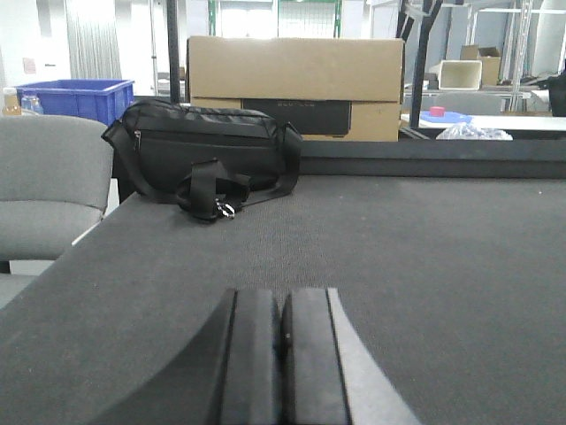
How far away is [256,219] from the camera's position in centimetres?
68.4

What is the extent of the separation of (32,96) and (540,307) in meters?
1.411

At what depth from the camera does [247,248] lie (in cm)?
57.7

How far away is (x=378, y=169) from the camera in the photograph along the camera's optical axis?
0.942m

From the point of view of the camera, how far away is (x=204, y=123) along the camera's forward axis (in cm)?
78.9

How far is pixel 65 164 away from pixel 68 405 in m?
0.980

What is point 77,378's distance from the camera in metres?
0.341

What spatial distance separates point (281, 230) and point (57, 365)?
1.145 ft

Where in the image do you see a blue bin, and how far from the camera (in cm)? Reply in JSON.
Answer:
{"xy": [76, 96], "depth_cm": 142.5}

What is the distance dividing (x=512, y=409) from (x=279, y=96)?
2.369 ft

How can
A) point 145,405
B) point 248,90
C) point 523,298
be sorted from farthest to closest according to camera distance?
point 248,90 > point 523,298 > point 145,405

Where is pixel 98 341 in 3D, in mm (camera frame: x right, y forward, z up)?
(-152, 385, -129)

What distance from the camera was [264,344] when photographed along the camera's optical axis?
0.085m

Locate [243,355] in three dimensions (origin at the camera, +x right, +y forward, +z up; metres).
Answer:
(-0.006, 0.082, -0.030)

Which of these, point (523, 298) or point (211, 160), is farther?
point (211, 160)

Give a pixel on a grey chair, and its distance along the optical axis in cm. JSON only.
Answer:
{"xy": [49, 189], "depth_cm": 118.8}

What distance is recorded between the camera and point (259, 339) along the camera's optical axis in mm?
86

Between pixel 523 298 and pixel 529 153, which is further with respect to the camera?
pixel 529 153

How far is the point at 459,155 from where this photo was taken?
36.56 inches

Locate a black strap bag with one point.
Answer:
(207, 155)
